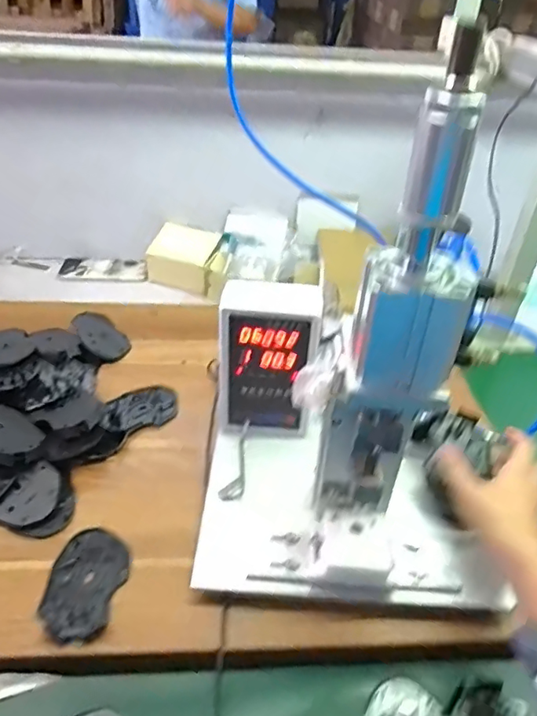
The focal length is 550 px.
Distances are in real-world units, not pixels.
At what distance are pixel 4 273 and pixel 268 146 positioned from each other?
0.567 m

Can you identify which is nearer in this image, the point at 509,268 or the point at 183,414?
the point at 183,414

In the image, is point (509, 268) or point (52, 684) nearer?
point (52, 684)

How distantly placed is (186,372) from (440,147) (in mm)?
561

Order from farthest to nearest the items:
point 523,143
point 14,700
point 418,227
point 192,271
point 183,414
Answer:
1. point 192,271
2. point 523,143
3. point 183,414
4. point 14,700
5. point 418,227

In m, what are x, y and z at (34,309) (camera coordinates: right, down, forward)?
(-0.411, -0.085, 0.962)

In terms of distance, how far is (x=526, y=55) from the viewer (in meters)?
0.884

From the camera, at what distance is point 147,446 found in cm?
67.7

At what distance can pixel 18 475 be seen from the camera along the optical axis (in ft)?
1.957

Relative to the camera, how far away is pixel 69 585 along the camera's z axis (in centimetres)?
52.2

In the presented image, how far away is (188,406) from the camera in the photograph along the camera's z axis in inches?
29.25

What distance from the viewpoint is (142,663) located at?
1.580ft

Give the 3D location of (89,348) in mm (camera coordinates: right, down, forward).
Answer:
(-266, -15, 812)

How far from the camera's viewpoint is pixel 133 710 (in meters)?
0.464

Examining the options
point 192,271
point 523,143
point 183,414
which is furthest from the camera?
point 192,271

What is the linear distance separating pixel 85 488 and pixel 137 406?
5.54 inches

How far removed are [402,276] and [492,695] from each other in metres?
0.392

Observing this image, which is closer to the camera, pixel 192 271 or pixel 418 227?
pixel 418 227

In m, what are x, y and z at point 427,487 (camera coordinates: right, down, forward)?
(0.170, 0.139, 0.585)

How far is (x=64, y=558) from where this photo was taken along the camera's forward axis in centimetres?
54.4

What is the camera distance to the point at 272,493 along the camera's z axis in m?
0.592

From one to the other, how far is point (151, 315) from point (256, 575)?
54.4 centimetres

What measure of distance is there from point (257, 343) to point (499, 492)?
285 mm
